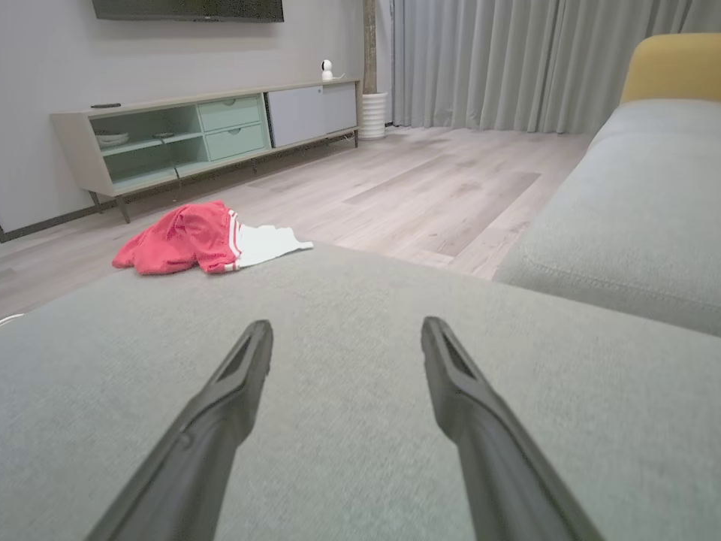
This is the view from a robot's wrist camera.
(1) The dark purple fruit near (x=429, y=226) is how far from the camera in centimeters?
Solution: I can't see the dark purple fruit here.
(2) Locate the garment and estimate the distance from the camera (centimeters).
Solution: (x=176, y=240), 49.2 centimetres
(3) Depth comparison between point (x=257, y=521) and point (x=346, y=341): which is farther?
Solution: Point (x=346, y=341)
